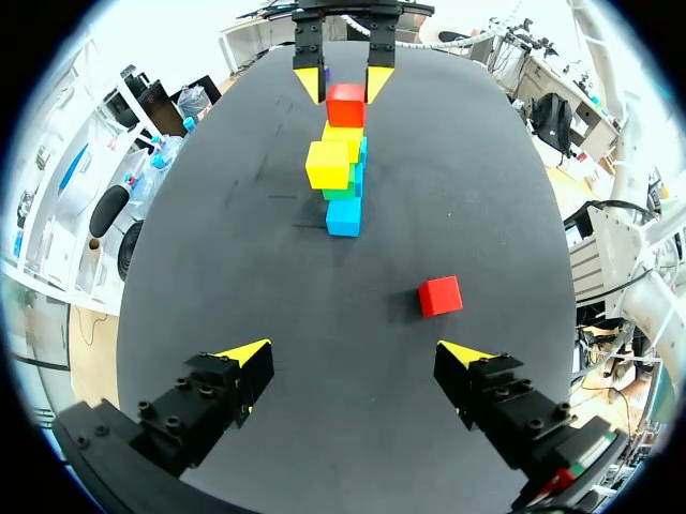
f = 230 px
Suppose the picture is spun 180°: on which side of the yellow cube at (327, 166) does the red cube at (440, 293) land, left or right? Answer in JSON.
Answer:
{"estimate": "left"}
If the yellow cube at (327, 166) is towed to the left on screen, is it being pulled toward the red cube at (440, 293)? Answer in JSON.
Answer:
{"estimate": "no"}
